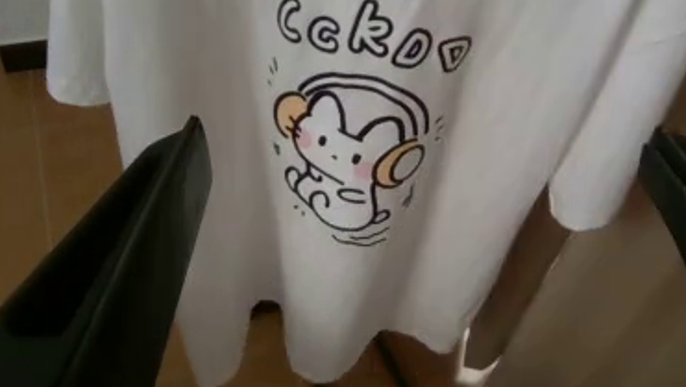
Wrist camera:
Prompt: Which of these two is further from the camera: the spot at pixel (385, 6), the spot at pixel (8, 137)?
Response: spot at pixel (8, 137)

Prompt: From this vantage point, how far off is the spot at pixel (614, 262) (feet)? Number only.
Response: 2.8

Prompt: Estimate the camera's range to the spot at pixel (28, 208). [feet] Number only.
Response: 5.0

